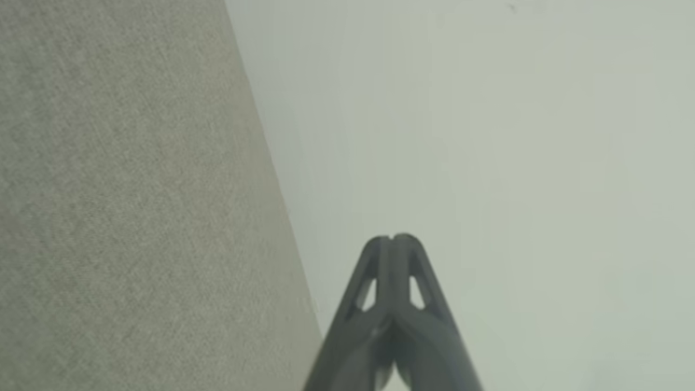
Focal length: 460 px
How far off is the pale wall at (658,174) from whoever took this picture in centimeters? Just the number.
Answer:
58.3
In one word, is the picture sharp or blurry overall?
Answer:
Blurry
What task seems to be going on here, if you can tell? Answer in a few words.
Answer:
Unclear; no object being handled
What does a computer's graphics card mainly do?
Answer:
It processes and produces the images shown on the screen.
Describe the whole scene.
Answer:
A dark grey gripper with its tips together points up from the bottom of the frame. Behind it, a textured grey-beige surface fills the left side and a smooth, pale, slightly greenish surface fills the right. The two meet along a slanted edge, and nothing is visibly being held.
